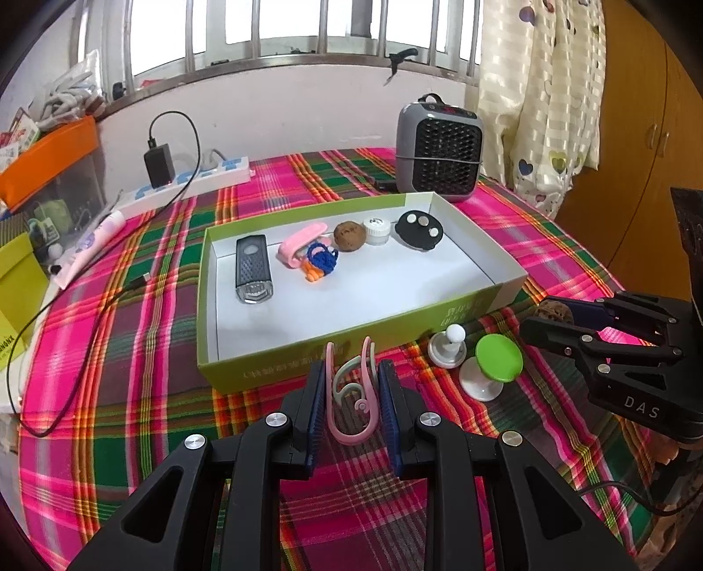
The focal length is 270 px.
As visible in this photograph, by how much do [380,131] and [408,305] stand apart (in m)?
0.529

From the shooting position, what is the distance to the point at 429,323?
0.548 feet

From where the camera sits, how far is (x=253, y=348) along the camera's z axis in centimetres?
17.0

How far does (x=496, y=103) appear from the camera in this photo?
1.629 feet

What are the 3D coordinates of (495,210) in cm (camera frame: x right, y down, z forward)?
(20.8, -12.7, 33.7)

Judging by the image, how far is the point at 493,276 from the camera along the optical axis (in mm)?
222

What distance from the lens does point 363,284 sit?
21.6cm

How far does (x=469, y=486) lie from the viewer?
4.8 cm

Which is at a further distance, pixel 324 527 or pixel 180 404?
pixel 180 404

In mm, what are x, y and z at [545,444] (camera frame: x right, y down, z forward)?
(125, 94, 122)

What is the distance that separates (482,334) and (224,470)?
0.182 m

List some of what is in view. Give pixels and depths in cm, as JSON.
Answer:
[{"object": "green-sided white cardboard tray", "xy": [351, 304], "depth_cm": 20.1}]

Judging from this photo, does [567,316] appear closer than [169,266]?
Yes

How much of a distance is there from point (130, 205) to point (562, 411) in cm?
57.1

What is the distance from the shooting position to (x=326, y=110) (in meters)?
0.477

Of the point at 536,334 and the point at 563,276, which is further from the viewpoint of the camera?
the point at 563,276

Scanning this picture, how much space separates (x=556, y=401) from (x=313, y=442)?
17.7cm

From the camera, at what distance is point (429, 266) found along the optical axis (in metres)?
0.235
